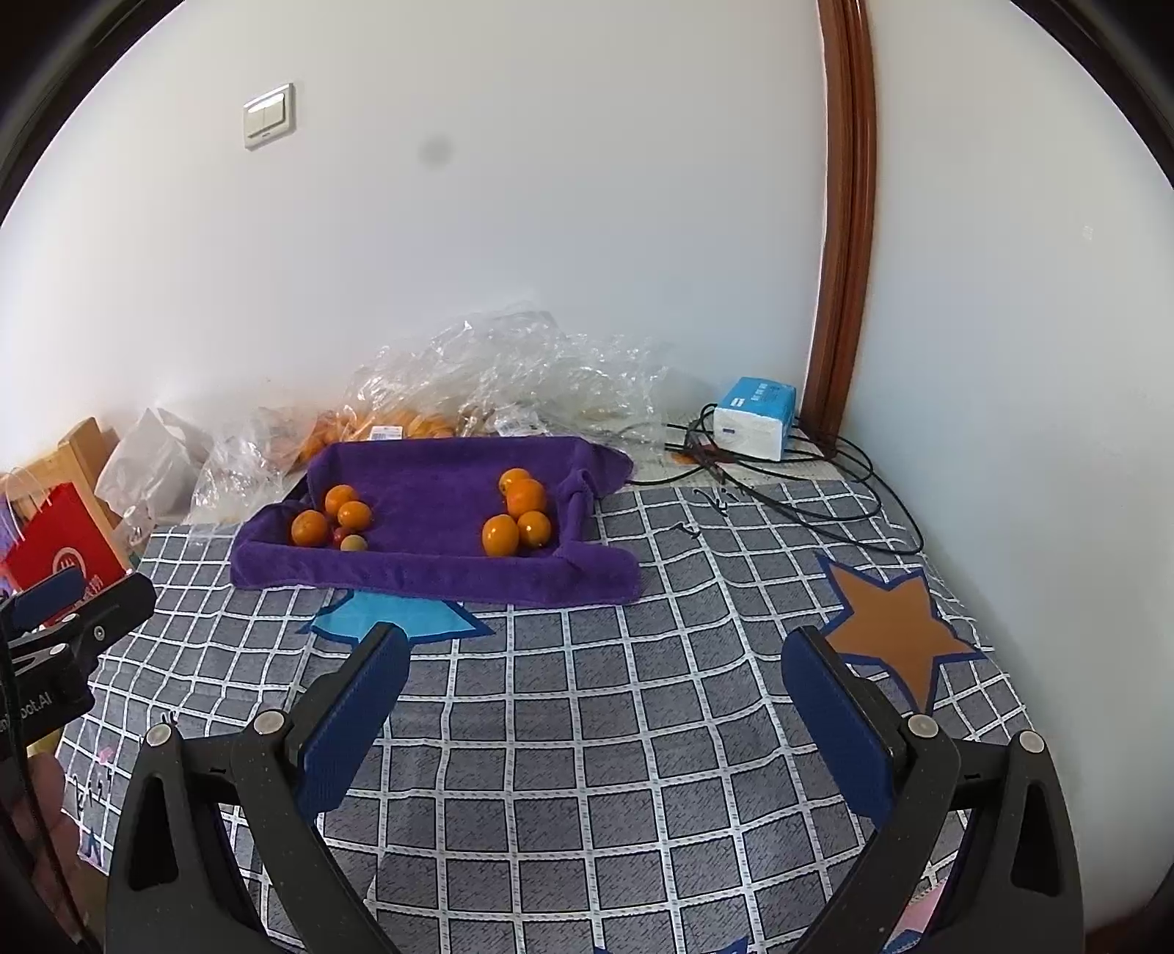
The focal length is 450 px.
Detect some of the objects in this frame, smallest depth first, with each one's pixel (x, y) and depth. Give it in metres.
1. orange fruit: [500, 534], 0.371 m
2. orange fruit: [309, 528], 0.382 m
3. orange fruit: [535, 528], 0.391 m
4. orange fruit: [353, 515], 0.405 m
5. orange fruit: [524, 495], 0.414 m
6. orange fruit: [337, 495], 0.424 m
7. clear plastic bag: [247, 465], 0.457 m
8. purple cloth tray: [431, 500], 0.462 m
9. blue tissue pack: [755, 418], 0.514 m
10. black cable: [698, 444], 0.526 m
11. clear plastic bag: [513, 372], 0.571 m

